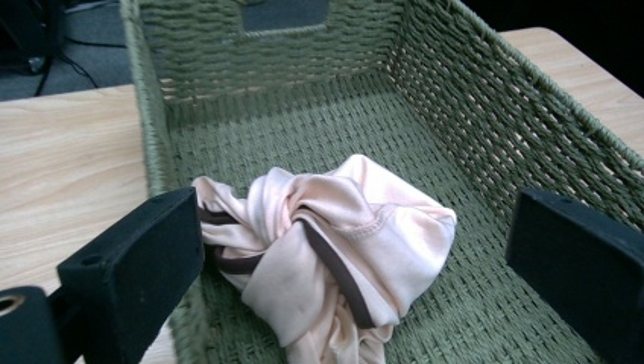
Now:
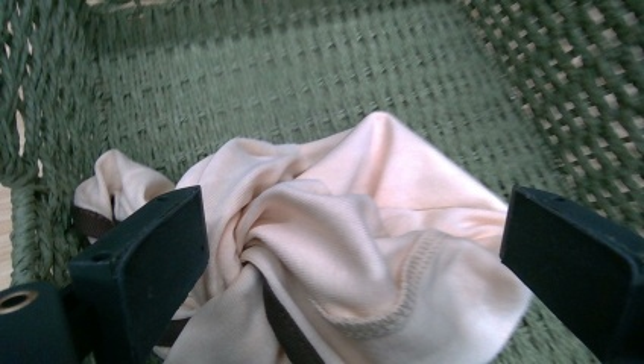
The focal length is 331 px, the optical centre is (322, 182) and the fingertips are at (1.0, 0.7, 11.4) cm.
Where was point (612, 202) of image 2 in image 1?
[505, 203]
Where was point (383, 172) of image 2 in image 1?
[364, 186]
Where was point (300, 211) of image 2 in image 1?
[324, 187]
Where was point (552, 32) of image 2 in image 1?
[453, 107]
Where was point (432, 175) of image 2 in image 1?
[394, 189]
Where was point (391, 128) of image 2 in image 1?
[365, 162]
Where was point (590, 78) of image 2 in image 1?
[476, 130]
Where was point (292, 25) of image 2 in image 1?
[295, 108]
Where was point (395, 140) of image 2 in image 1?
[369, 169]
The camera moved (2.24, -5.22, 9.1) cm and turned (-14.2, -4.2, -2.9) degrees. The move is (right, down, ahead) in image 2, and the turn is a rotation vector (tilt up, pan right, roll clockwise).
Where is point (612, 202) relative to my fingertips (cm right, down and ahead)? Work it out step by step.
In image 1: (505, 203)
Lens distortion: small
Corrected for the turn = (505, 203) rotated by (14.2, 4.2, 2.9) degrees = (541, 130)
Disparity in y = 130 − 202 = -72 px
Pixels from centre = 130 − 182 = -52 px
Depth = (focal length × move down − pixels from centre × move ahead) / disparity = (331 × (-5.22) − (-52) × 9.1) / (-72) = (-1727.82 − (-473.2)) / (-72) = -1254.62 / (-72) = 17.4 cm
Right of the camera ≈ 15.4 cm
Down from the camera ≈ 1.1 cm
From the fingertips = (right, down, depth) − fingertips = (15.4, 1.1, 17.4) − (1.0, 0.7, 11.4) = (14.4, 0.4, 6.0) cm
Between the fingers? no
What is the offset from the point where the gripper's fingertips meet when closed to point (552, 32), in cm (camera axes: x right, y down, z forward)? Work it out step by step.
In image 1: (453, 107)
Lens distortion: small
Corrected for the turn = (453, 107) rotated by (14.2, 4.2, 2.9) degrees = (502, 18)
Disparity in x = 502 − 552 = -50 px
Pixels from centre = 502 − 322 = 180 px
Depth = (focal length × move right − pixels from centre × move ahead) / disparity = (331 × 2.24 − 180 × 9.1) / (-50) = (741.44 − 1638) / (-50) = -896.56 / (-50) = 17.9 cm
Right of the camera ≈ 12.5 cm
Down from the camera ≈ -8.3 cm
From the fingertips = (right, down, depth) − fingertips = (12.5, -8.3, 17.9) − (1.0, 0.7, 11.4) = (11.5, -9.0, 6.5) cm
Between the fingers? no
